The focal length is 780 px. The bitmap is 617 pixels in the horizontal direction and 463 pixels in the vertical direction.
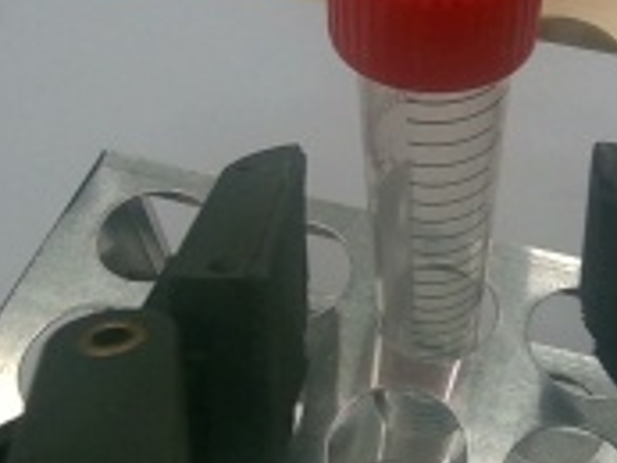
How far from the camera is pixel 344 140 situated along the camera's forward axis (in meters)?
0.238

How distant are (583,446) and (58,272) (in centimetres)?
8.2

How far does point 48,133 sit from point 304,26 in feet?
0.300

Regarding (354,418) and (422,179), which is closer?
(422,179)

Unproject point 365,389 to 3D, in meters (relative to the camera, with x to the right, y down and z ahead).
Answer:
(0.008, 0.022, 0.108)

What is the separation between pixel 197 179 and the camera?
0.434 ft

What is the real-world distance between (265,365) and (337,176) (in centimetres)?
15.5

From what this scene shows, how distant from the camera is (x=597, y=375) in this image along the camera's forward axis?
106 millimetres

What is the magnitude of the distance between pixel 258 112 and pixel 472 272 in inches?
6.15

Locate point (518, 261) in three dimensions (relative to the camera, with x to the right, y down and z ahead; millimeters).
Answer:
(33, 5, 119)

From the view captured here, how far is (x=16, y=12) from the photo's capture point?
0.926ft

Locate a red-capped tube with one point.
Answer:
[433, 129]

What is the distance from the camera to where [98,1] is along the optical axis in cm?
28.3

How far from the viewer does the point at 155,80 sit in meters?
0.258

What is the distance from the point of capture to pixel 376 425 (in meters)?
0.104

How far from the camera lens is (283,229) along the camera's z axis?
8.7cm

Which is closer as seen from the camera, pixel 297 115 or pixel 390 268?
pixel 390 268

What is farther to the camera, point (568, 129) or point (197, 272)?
point (568, 129)
